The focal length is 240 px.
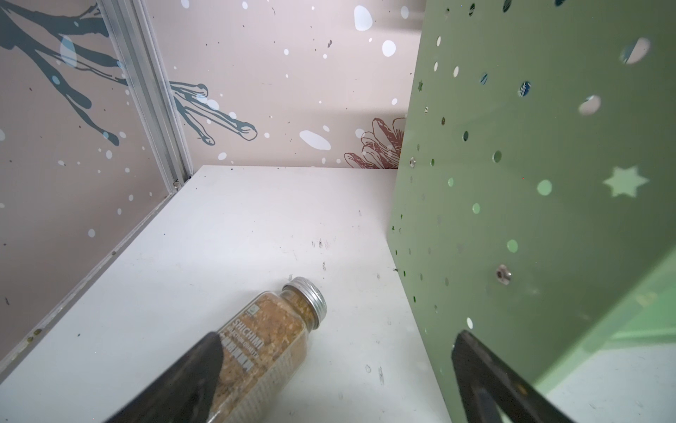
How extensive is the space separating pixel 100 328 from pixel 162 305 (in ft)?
0.15

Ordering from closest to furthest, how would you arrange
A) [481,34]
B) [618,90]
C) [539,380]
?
[618,90], [539,380], [481,34]

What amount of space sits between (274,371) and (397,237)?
0.18 metres

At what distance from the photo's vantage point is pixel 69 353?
0.19 m

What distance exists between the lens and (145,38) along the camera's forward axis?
0.37m

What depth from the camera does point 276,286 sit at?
0.835 ft

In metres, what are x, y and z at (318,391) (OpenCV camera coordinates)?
(-0.014, 0.131, 0.181)

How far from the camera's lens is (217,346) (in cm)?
9.2

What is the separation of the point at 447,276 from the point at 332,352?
0.370ft

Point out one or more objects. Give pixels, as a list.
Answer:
- clear spice bottle (270, 344)

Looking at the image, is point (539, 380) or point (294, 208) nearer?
point (539, 380)

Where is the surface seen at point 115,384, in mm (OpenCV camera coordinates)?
(-166, 125, 179)

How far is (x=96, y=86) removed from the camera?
12.66 inches

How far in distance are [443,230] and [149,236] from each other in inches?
13.69

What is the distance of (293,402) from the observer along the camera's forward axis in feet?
0.57

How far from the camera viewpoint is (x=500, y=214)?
12.0cm

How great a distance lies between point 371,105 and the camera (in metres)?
0.45

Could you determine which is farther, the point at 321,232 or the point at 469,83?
the point at 321,232
